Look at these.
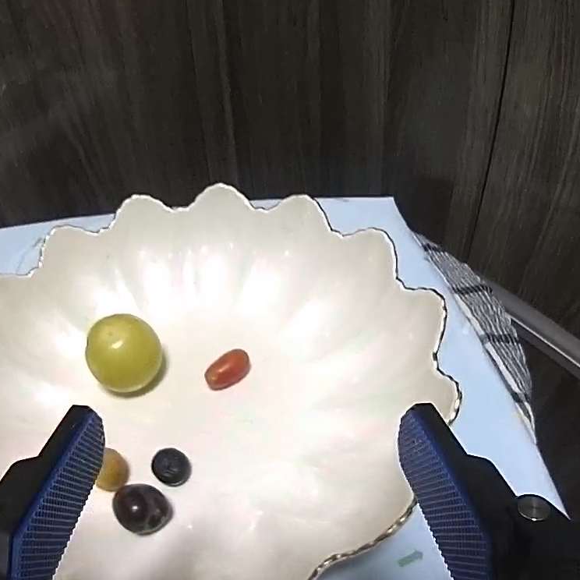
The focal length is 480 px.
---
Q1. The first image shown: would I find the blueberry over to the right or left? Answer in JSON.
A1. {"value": "left"}

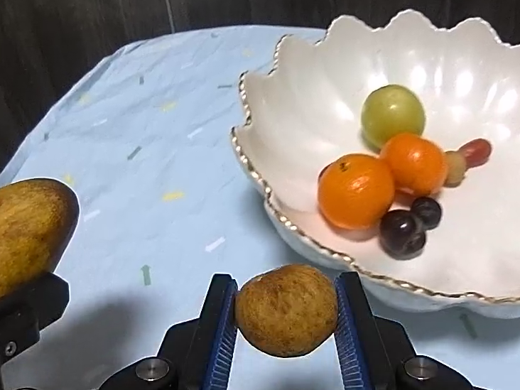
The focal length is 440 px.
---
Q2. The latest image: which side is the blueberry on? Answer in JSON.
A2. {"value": "right"}

